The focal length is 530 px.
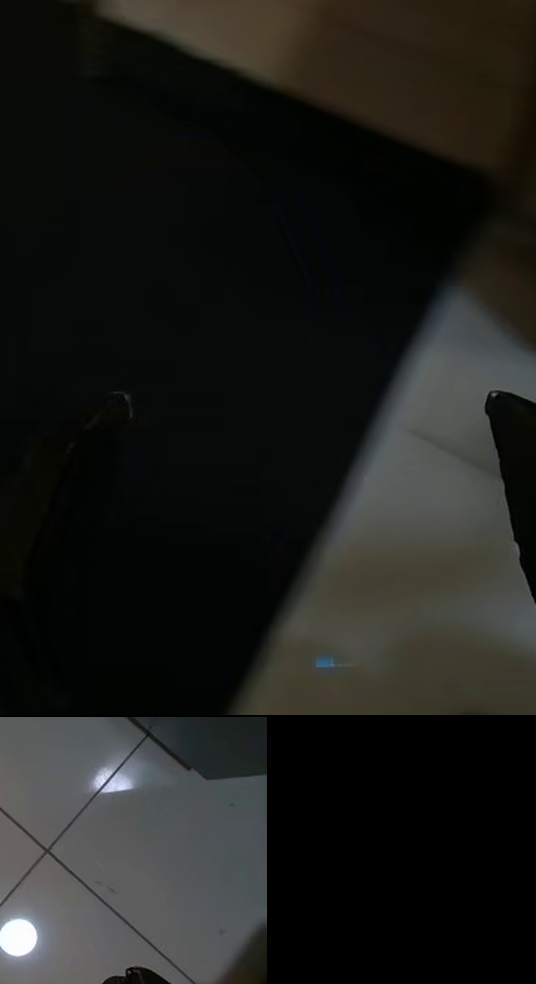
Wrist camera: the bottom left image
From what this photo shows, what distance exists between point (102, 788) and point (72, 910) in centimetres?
16.3

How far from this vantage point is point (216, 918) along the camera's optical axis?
74.7 centimetres

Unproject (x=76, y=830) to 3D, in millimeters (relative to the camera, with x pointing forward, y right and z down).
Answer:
(674, -75, -25)

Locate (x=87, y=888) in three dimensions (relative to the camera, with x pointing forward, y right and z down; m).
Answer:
(0.682, -0.061, 0.049)

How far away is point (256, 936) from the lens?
77.4cm

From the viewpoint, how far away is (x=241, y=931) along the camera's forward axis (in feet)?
2.505

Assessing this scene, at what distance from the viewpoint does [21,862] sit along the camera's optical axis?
0.651 m

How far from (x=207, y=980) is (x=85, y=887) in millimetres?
226

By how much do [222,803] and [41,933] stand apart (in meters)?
0.305

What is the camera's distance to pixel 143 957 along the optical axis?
0.708 m

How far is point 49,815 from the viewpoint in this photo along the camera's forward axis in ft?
2.166

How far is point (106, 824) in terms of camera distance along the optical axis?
686 mm

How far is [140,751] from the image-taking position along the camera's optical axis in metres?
0.697

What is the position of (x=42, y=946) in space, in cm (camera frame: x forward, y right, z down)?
(66.8, -11.9, 12.4)

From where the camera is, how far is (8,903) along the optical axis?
64.9 cm
